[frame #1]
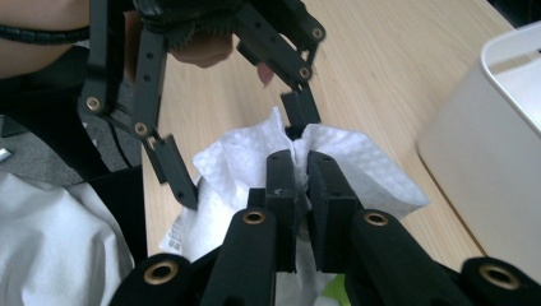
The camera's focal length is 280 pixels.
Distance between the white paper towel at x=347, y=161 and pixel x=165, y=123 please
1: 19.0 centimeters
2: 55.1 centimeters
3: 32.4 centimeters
3: 32.4 centimeters
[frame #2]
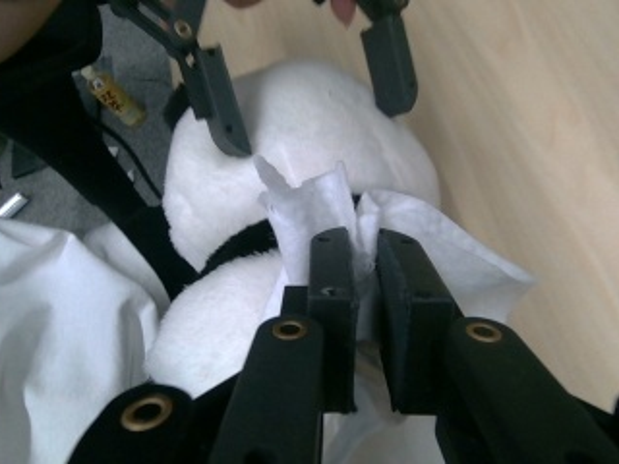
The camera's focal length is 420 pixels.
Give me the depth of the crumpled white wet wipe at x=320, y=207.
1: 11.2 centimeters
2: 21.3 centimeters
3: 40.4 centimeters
1: 11.2 centimeters
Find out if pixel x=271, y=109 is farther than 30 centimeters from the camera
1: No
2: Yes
1: No
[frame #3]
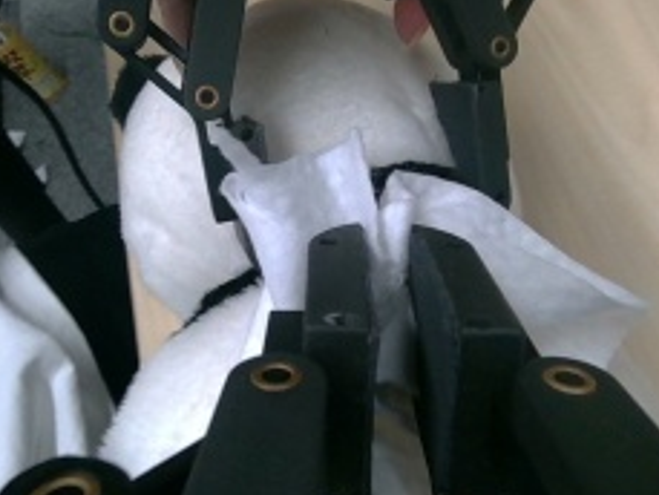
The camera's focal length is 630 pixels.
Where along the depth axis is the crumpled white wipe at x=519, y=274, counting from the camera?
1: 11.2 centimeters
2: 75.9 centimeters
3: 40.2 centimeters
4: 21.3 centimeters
1: 11.2 centimeters
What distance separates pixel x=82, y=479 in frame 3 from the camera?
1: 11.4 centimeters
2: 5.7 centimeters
2: 5.7 centimeters
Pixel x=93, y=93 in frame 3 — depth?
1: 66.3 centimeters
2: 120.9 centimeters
2: 120.9 centimeters
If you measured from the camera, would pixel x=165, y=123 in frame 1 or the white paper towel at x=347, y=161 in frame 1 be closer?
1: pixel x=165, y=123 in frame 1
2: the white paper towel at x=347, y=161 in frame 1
2: the white paper towel at x=347, y=161 in frame 1
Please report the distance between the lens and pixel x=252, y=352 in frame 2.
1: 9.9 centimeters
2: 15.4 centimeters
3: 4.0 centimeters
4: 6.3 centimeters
4: 6.3 centimeters
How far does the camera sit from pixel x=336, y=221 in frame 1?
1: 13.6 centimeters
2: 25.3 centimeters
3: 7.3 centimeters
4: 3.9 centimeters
3: 7.3 centimeters
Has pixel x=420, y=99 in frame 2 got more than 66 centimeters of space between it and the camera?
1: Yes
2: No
2: No
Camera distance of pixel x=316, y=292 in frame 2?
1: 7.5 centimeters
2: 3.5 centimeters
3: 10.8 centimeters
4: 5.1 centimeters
1: 7.5 centimeters
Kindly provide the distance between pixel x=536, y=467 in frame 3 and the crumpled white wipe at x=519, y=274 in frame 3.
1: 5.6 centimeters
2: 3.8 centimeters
1: 5.6 centimeters
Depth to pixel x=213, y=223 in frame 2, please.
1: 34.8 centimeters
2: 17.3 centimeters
2: 17.3 centimeters
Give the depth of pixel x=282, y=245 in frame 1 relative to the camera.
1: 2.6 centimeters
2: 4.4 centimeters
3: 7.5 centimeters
3: 7.5 centimeters
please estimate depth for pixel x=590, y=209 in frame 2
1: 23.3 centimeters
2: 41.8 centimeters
1: 23.3 centimeters
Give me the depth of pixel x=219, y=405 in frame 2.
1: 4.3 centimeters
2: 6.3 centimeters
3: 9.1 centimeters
2: 6.3 centimeters
